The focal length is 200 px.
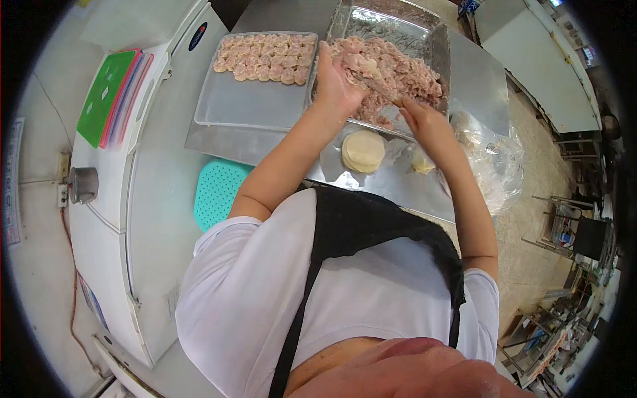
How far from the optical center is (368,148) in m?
0.431

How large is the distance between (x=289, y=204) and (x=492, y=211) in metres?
0.567

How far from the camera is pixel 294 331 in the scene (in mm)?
141

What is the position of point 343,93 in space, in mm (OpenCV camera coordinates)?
(39, -162, 274)

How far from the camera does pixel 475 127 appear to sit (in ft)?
1.276

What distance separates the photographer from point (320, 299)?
167mm

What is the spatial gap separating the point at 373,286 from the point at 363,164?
0.301 m

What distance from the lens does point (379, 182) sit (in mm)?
491

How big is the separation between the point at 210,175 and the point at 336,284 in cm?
75.6

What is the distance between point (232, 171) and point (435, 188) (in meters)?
0.714

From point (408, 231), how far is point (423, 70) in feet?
1.343

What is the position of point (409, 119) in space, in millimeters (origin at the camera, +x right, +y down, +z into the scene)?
(156, -140, 302)

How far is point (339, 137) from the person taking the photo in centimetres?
45.2

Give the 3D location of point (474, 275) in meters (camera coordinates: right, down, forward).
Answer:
(0.242, 0.114, 0.230)

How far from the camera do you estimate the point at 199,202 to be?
0.768m

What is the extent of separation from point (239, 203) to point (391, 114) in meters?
0.416

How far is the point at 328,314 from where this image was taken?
6.22 inches

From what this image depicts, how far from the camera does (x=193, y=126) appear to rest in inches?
19.32
